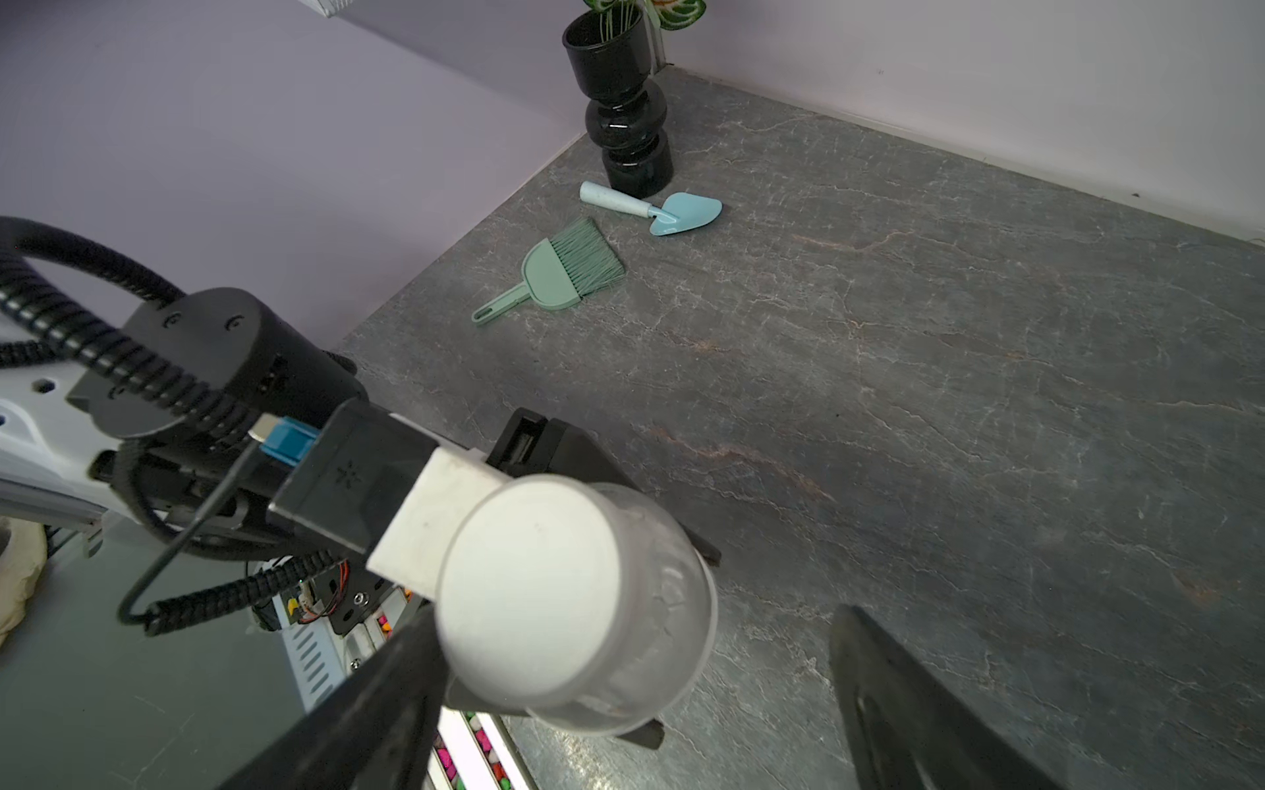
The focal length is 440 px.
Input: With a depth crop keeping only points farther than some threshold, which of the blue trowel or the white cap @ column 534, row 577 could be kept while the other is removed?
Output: the blue trowel
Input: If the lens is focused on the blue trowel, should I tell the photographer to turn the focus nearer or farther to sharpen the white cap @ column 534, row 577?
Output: nearer
